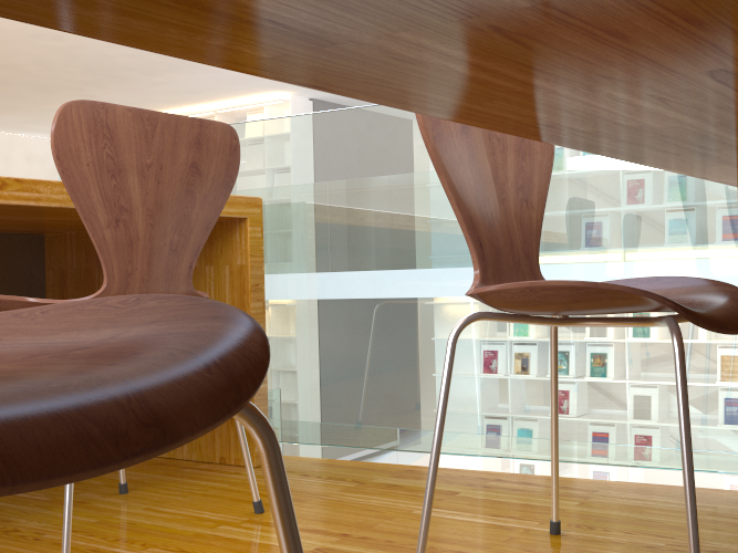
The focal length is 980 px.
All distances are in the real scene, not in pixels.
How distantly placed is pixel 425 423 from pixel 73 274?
1034 millimetres

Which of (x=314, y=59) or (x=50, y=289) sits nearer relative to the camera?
(x=314, y=59)

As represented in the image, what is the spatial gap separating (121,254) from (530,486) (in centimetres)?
90

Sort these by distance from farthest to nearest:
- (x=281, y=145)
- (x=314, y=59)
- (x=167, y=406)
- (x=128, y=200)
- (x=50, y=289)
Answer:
(x=50, y=289), (x=281, y=145), (x=128, y=200), (x=314, y=59), (x=167, y=406)

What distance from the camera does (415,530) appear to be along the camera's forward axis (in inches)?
63.0

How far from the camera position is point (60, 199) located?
1.80 metres

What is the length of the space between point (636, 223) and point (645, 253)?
0.20 feet

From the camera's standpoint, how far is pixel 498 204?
1.37 meters

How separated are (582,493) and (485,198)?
0.75 meters

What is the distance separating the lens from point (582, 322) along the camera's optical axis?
1.28 m

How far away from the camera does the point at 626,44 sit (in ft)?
2.07

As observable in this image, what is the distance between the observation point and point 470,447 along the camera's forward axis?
2062mm

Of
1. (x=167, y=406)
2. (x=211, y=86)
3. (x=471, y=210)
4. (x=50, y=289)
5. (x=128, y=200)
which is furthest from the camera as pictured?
(x=211, y=86)

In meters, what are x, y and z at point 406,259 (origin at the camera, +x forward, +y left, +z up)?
(2.14, -0.08, 0.04)

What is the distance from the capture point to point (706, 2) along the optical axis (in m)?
0.53

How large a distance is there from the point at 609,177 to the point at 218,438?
1.05m

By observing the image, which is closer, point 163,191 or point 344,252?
point 163,191

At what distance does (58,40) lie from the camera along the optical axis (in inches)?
319

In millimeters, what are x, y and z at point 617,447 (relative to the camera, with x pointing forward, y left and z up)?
(1896, -486, -334)

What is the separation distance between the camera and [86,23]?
1.83 ft

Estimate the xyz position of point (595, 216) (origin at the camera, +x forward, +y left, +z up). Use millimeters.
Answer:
(1915, -447, 119)

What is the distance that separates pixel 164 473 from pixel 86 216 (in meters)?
0.84

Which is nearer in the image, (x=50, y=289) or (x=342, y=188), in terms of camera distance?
(x=342, y=188)
